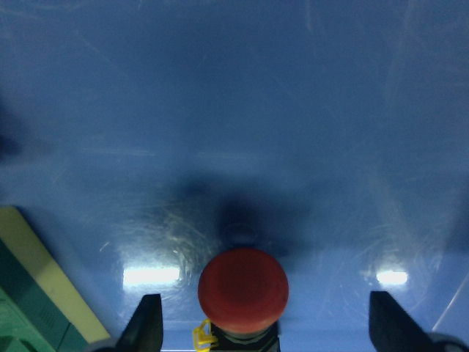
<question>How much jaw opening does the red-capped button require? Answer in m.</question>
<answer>Approx. 0.037 meters</answer>
